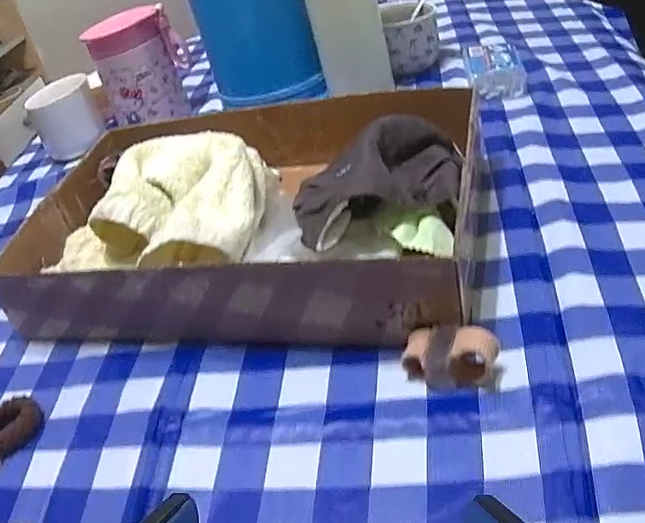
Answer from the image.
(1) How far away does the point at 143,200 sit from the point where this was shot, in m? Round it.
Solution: approximately 0.42 meters
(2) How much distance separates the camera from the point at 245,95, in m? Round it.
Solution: approximately 0.65 meters
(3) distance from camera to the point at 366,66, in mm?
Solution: approximately 605 millimeters
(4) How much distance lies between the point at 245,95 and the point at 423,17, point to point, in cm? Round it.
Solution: approximately 20 centimeters
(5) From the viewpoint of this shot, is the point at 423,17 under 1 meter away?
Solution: yes
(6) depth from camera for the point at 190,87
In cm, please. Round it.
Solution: approximately 80 centimeters
